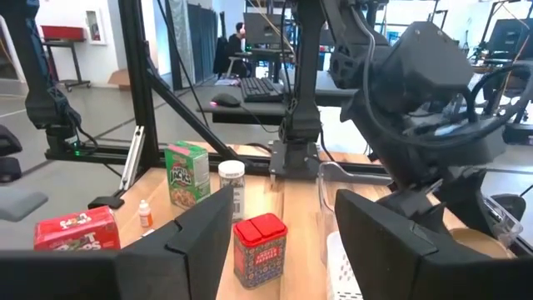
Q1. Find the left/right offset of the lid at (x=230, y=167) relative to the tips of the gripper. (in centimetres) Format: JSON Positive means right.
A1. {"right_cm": -6.9}

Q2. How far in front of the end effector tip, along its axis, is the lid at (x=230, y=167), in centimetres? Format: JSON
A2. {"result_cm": 32.7}

